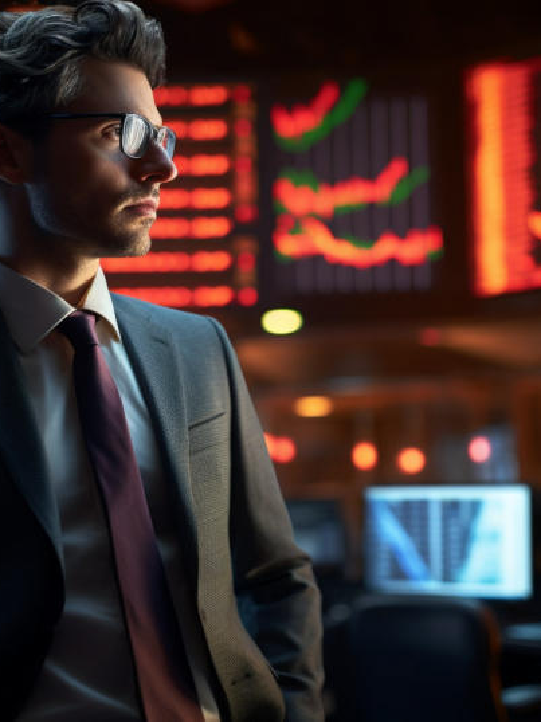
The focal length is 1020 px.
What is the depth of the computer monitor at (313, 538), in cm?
438.7
